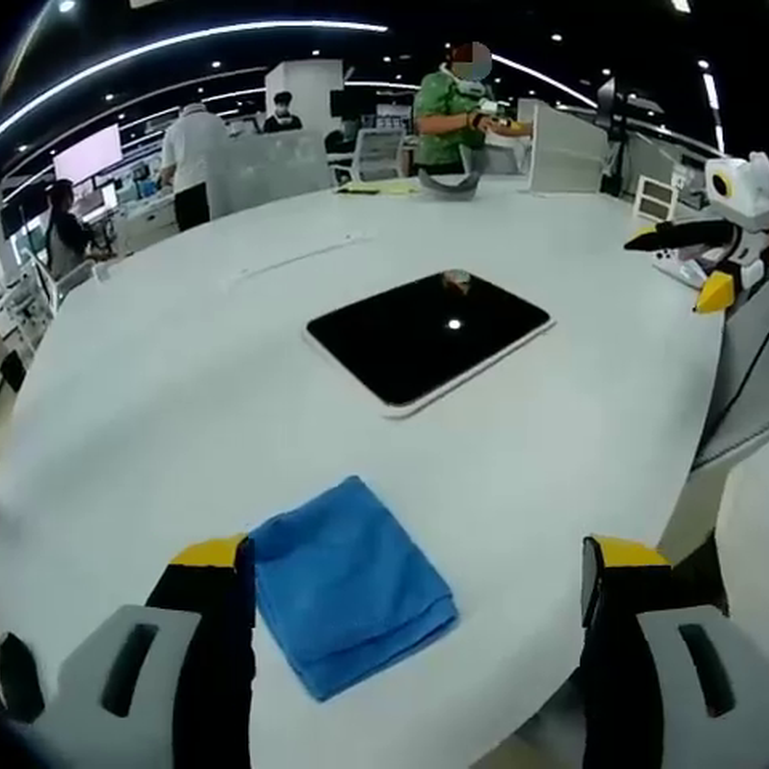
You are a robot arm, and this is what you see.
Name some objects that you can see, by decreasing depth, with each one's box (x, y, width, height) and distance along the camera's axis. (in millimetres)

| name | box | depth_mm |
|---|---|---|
| gray office chair | [332, 128, 72, 53] | 2479 |
| gray office chair | [460, 144, 61, 32] | 1418 |
| black tablet | [306, 269, 245, 144] | 319 |
| blue cloth | [250, 476, 208, 226] | 154 |

